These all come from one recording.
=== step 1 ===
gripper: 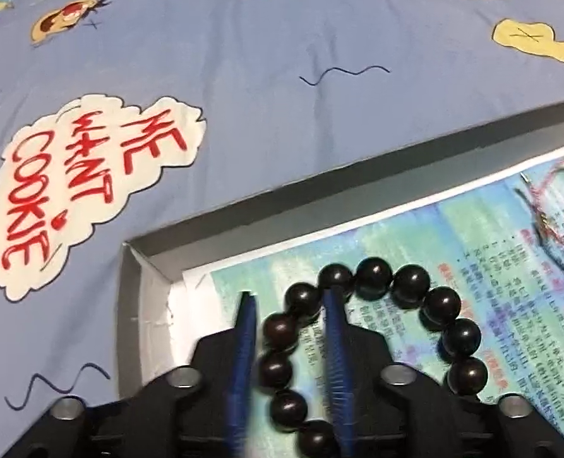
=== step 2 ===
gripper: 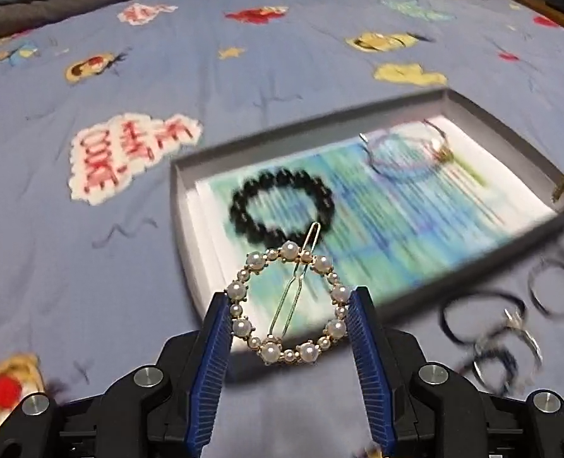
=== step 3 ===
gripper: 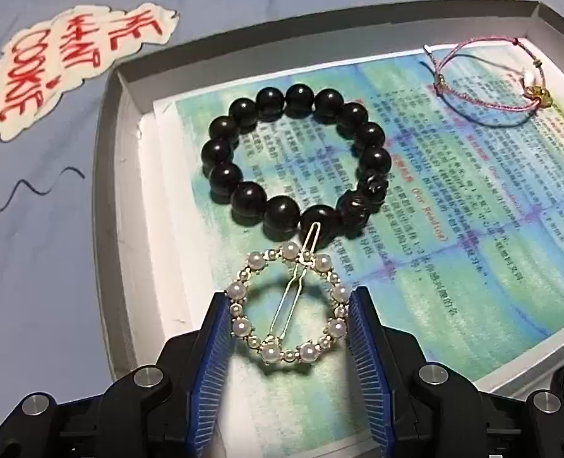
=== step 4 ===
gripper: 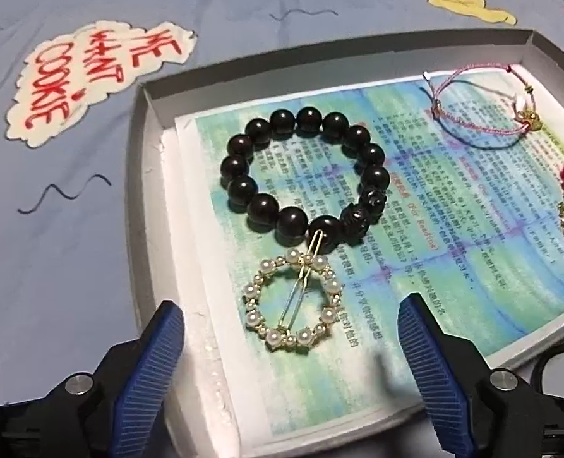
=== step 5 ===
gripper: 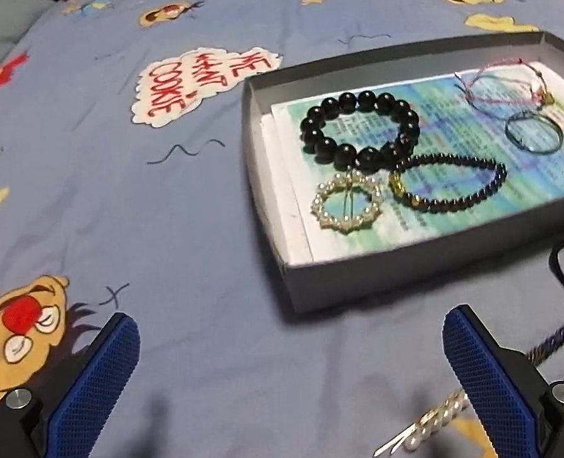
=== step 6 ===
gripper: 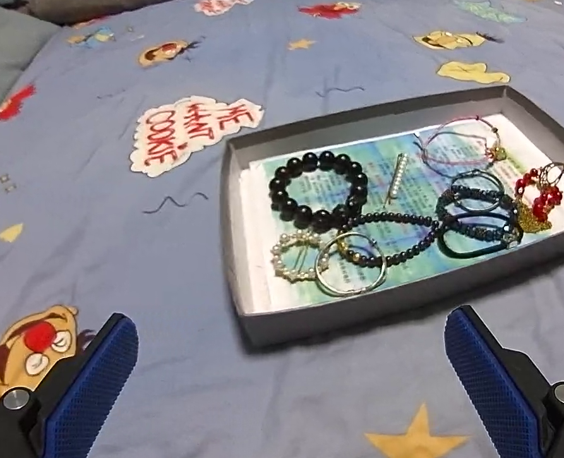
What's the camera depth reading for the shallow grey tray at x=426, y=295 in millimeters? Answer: 214
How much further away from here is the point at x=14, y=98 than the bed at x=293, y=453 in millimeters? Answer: 380
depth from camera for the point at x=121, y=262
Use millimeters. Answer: 290
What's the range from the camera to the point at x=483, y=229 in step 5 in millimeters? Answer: 152
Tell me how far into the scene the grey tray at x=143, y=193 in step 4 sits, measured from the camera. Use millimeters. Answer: 167
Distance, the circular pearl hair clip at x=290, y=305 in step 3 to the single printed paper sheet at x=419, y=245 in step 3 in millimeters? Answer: 58
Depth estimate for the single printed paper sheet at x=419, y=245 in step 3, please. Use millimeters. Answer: 150
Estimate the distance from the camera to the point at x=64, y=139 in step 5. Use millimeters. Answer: 314
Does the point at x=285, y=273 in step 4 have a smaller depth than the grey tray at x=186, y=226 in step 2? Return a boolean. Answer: True
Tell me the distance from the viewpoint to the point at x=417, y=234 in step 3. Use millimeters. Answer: 152
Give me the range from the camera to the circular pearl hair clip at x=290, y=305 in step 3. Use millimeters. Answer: 137
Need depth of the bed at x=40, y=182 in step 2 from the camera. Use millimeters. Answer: 349
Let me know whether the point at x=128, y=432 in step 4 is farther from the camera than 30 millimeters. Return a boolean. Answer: True
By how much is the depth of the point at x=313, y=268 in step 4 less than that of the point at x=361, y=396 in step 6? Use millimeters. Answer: 29
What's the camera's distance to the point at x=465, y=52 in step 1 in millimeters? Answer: 237
